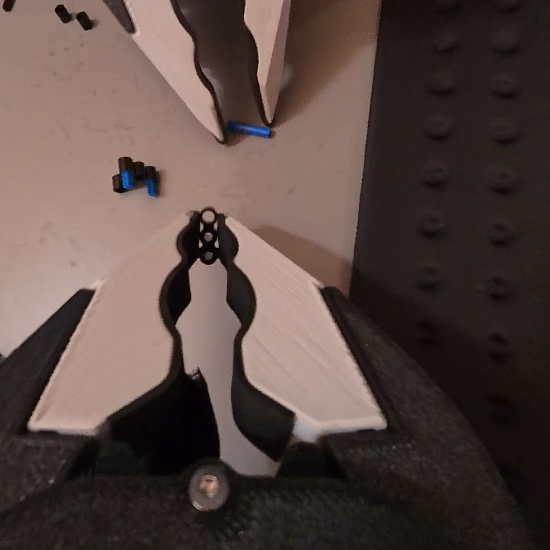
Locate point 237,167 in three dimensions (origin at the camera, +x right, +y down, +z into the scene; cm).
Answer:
(-2.1, -5.7, 18.9)

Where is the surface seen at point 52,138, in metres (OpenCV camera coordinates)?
(-0.137, -0.084, 0.198)

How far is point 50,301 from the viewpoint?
0.181 metres

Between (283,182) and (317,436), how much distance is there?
141 mm

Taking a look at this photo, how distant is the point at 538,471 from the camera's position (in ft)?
0.464

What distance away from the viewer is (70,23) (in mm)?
213

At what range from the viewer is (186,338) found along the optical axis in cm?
17.4

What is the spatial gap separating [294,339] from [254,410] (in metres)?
0.018

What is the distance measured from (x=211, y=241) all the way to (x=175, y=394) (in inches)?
3.10

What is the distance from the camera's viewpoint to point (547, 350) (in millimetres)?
148

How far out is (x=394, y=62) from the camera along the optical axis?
0.586 ft

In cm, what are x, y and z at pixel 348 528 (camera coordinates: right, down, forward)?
(0.9, 3.3, 5.2)

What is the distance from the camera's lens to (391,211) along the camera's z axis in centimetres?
16.3

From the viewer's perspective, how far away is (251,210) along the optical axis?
0.184 m

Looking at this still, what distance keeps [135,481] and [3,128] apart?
0.248 meters

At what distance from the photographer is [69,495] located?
4.8cm
